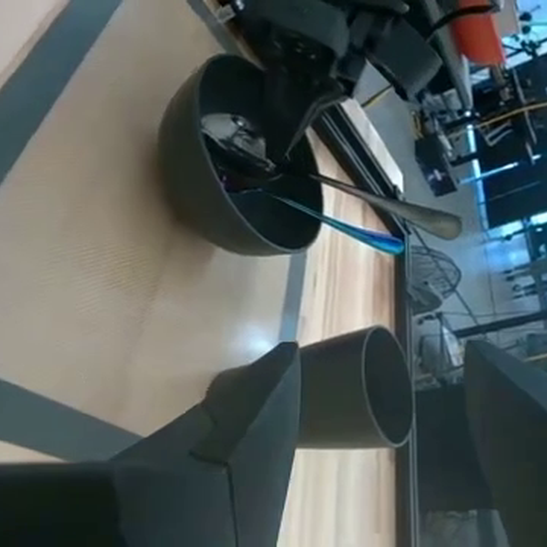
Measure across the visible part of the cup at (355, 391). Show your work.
Actual span ≈ 7.0 cm
Opposite edges: (355, 331), (355, 448)
Apparent span = 448 − 331 = 117 px
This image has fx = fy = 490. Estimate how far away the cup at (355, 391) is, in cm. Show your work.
Depth = focal length × actual span ÷ apparent span = 490 × 7.0 ÷ 117 = 29.3 cm
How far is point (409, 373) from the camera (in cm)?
34.3
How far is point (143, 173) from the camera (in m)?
0.35
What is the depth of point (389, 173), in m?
0.81
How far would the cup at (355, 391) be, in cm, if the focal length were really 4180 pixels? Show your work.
Depth = focal length × actual span ÷ apparent span = 4180 × 7.0 ÷ 117 = 250.1 cm
